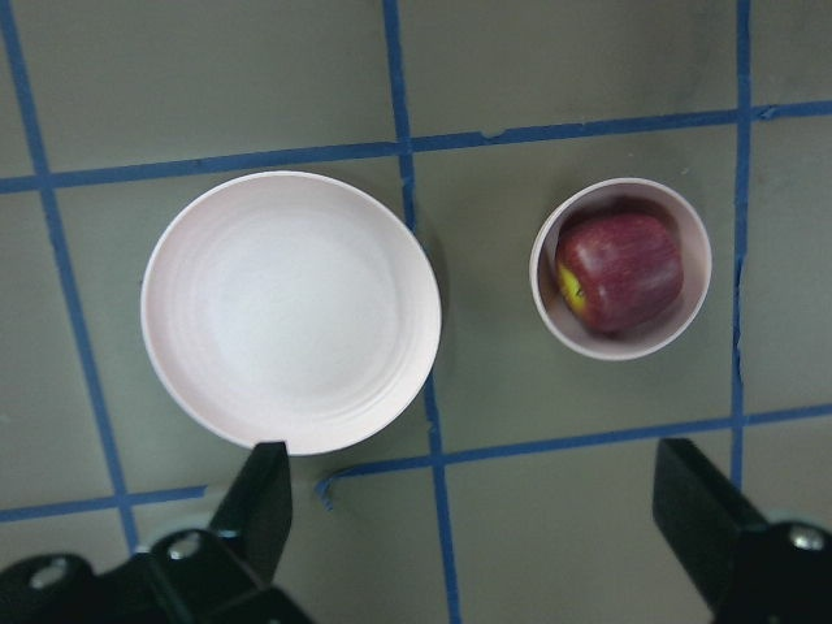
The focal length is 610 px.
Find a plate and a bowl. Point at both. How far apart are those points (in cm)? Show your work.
Plate: pixel (293, 312), depth ≈ 42.9 cm
Bowl: pixel (622, 194), depth ≈ 40.5 cm
Difference in the image plane ≈ 23.8 cm
Depth difference = 42.9 - 40.5 = 2.4 cm
Distance = √(difference in the image plane² + depth difference²) = √(23.8² + 2.4²) = 23.9 cm
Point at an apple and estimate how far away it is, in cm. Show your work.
Location: (619, 276)
Edges: (559, 287), (679, 251)
Span in the image = √((679 - 559)² + (287 - 251)²) = 125 px
Real span ≈ 7.8 cm
Distance from the camera = focal length · real span / span in the image = 610 · 7.8 / 125 = 38.1 cm
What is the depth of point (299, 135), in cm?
40.8
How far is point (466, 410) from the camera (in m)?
0.462
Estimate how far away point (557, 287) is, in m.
0.420
